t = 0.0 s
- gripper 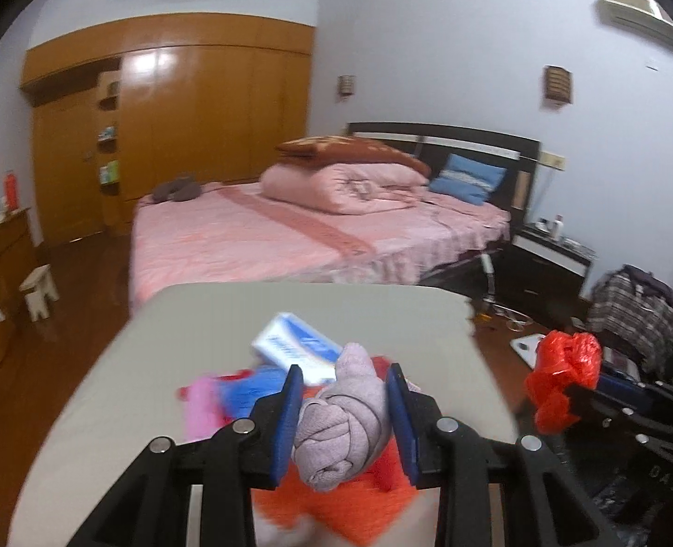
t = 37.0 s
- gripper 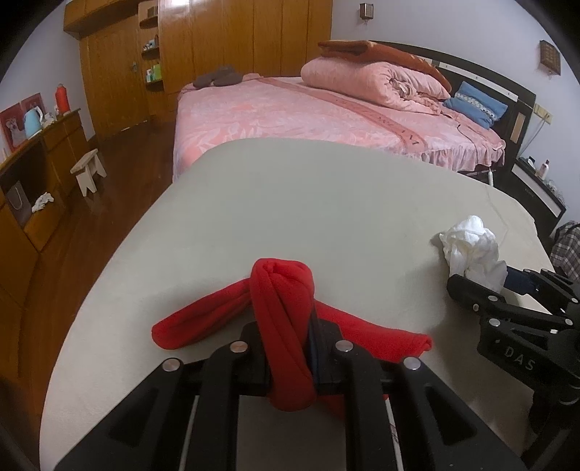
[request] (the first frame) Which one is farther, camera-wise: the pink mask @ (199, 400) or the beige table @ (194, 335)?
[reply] The beige table, it's more distant.
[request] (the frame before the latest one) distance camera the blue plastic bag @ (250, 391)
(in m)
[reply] About 0.22 m.
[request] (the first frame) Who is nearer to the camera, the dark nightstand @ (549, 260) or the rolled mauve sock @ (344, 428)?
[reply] Pretty sure it's the rolled mauve sock.
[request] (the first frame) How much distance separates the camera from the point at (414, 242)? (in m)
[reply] 1.04 m or so.
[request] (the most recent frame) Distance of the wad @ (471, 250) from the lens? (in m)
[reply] 0.13 m from the camera.
